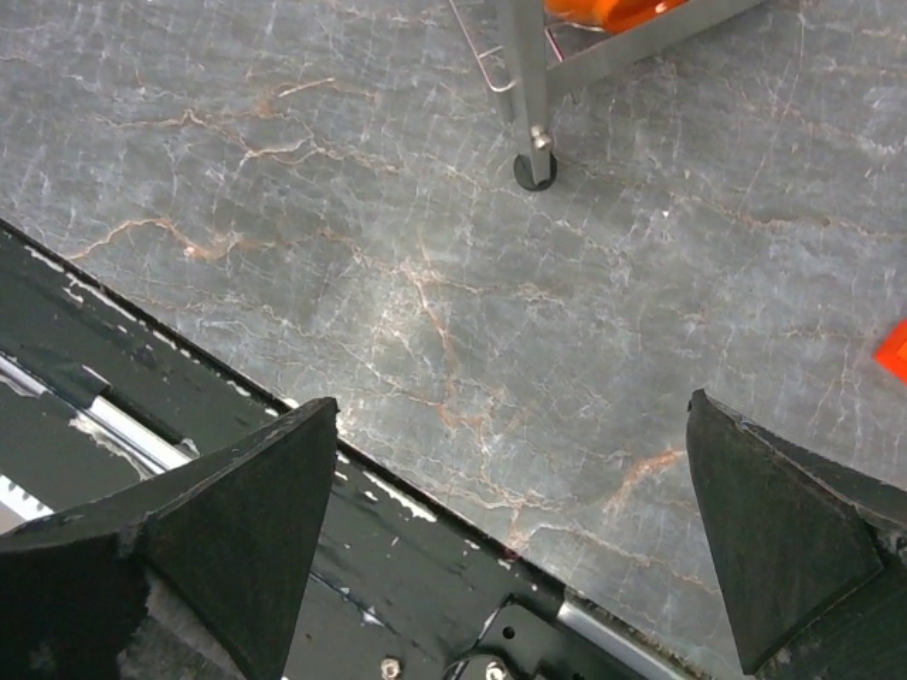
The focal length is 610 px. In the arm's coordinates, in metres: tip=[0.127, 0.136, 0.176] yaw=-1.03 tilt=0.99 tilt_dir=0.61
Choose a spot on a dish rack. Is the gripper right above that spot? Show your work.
Dish rack: pixel (539, 71)
Going straight down, the gripper lands at: (549, 407)
Gap right in the image ≈ 0.003 m
Gap up in the image ≈ 0.120 m
Image right, in the arm's axes = (cos(yaw), sin(yaw)) = (cos(-1.03), sin(-1.03)) = (0.515, -0.857)
Image up, in the arm's axes = (-sin(yaw), cos(yaw)) = (0.857, 0.515)
Move = gap right * image right + gap up * image up = 0.003 * (0.515, -0.857) + 0.120 * (0.857, 0.515) = (0.104, 0.059) m
Target = tip + move = (0.127, 0.136) + (0.104, 0.059) = (0.231, 0.195) m
Distance to move = sqrt(0.104^2 + 0.059^2) = 0.120 m
Lined up (within 0.02 m)? 0.120 >= 0.02, so no
